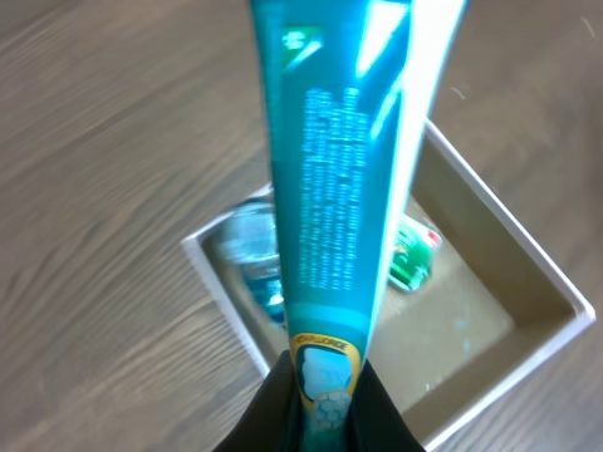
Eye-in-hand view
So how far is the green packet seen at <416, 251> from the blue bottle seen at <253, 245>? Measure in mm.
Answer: Around 176 mm, point to point.
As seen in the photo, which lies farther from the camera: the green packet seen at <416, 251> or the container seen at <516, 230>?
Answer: The green packet is further.
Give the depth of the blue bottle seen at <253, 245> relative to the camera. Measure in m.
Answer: That's 0.190 m.
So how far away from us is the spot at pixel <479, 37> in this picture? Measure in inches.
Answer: It's roughly 16.8 in from the lens.
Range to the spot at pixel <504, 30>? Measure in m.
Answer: Around 0.428 m.
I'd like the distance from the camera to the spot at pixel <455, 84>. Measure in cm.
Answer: 41.0 cm or so.
